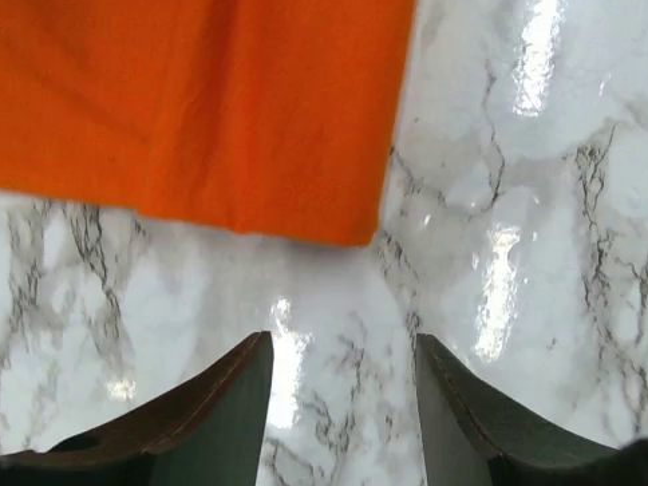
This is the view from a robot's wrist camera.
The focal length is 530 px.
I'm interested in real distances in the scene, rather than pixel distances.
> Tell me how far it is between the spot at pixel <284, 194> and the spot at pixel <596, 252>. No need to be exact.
13 cm
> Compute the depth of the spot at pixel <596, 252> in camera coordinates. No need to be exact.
20 cm
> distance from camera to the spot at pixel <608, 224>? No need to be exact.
20 cm
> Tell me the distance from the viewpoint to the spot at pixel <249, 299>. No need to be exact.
22 cm
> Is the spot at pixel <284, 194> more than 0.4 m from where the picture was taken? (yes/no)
no
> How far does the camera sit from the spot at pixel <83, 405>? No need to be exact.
23 cm
